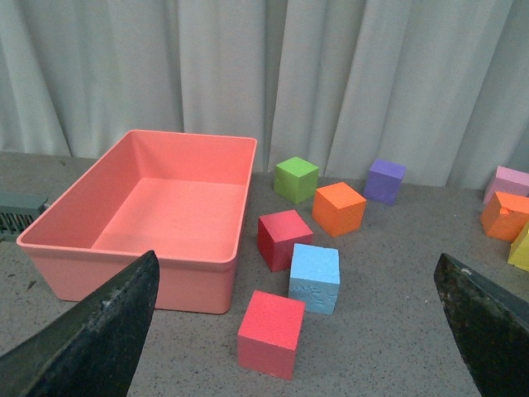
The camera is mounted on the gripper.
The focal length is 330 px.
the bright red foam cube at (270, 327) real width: 2.3 inches.
